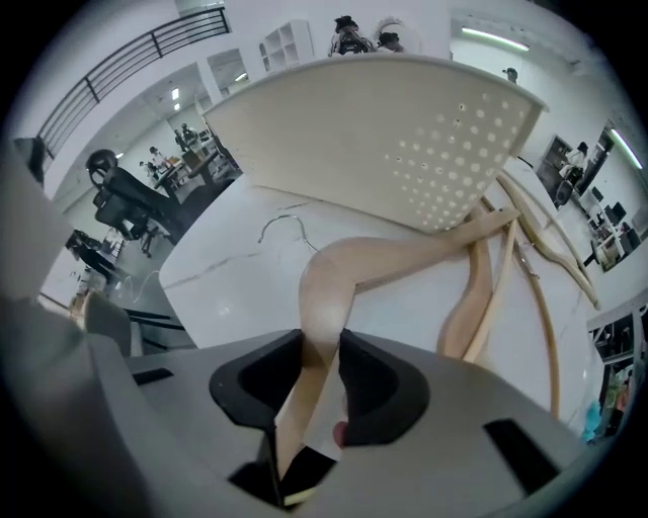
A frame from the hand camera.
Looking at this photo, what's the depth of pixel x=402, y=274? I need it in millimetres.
131

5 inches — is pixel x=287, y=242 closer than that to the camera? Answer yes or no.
no

